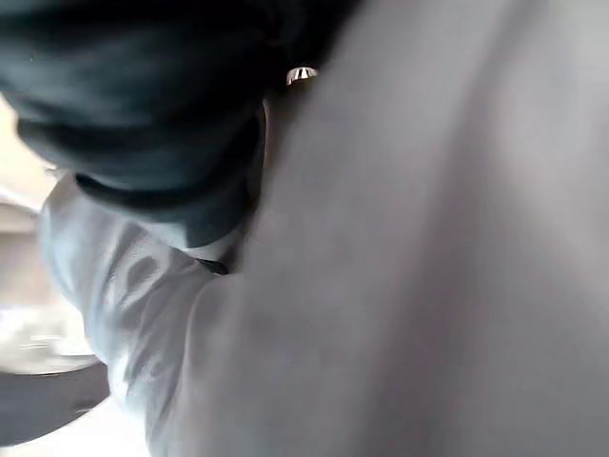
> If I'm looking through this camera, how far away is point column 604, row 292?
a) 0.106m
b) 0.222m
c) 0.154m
a) 0.106m
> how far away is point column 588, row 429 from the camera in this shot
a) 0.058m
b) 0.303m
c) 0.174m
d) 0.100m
d) 0.100m
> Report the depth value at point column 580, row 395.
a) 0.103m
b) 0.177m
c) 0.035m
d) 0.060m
a) 0.103m
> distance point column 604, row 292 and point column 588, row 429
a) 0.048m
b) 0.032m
a) 0.048m
